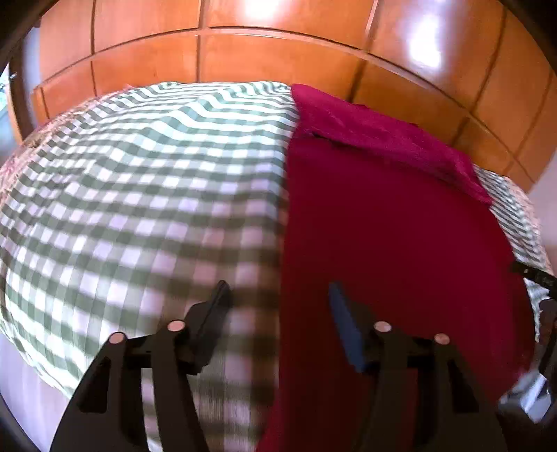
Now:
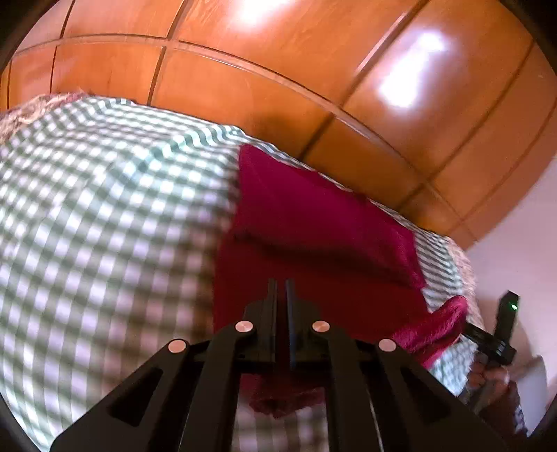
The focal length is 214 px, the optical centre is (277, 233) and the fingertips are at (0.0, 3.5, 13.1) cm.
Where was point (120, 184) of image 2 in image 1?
[190, 118]
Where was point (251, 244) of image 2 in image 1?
[316, 140]
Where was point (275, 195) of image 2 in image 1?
[330, 112]
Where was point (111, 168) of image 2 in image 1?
[179, 110]
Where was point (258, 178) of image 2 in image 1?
[313, 102]
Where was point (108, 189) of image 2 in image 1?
[179, 122]
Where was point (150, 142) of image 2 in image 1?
[210, 94]
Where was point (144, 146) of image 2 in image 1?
[205, 96]
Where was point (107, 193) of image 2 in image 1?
[177, 124]
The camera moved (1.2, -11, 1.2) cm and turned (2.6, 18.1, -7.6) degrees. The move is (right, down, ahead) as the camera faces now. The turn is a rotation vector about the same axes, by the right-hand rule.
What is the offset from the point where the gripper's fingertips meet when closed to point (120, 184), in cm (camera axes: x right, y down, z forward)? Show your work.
In image 1: (190, 118)
Lens distortion: too large to triangulate
Depth by eye ≈ 19.2 cm
Right of the camera ≈ -18.0 cm
Down from the camera ≈ -5.7 cm
Offset = (right, down, depth) − fingertips = (-18.0, -5.7, 19.2) − (0.0, 3.5, 13.1) = (-18.0, -9.2, 6.1) cm
Between the fingers? no
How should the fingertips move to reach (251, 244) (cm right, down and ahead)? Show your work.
In image 1: (316, 140)
Lens distortion: too large to triangulate
Depth by eye ≈ 23.1 cm
Right of the camera = (x − centre x) × depth ÷ focal length = (251 − 277) × 23.1 ÷ 214 = -2.8 cm
Down from the camera = (y − centre y) × depth ÷ focal length = (244 − 233) × 23.1 ÷ 214 = 1.2 cm
Offset = (right, down, depth) − fingertips = (-2.8, 1.2, 23.1) − (0.0, 3.5, 13.1) = (-2.8, -2.3, 10.0) cm
Between the fingers? no
